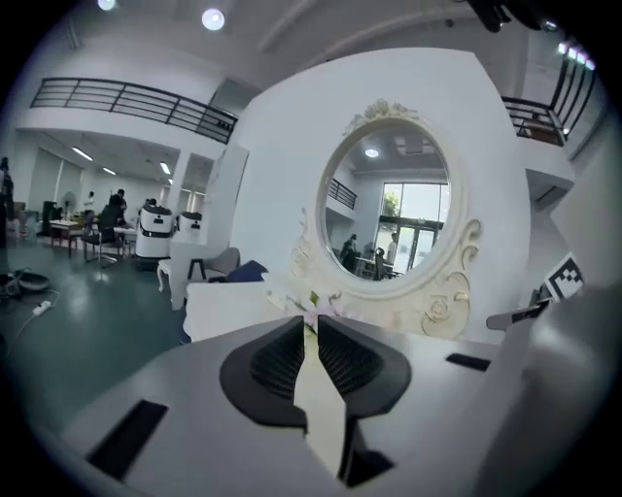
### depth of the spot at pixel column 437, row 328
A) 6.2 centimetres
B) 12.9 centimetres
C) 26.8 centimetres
C)

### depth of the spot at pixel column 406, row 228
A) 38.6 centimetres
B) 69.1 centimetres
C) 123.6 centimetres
A)

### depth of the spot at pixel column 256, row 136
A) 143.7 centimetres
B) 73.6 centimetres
A)

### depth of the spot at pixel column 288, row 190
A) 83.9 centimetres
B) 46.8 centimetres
A)

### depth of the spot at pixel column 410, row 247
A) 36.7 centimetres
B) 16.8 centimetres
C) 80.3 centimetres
A)

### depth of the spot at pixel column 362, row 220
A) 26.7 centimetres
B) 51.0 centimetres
B)

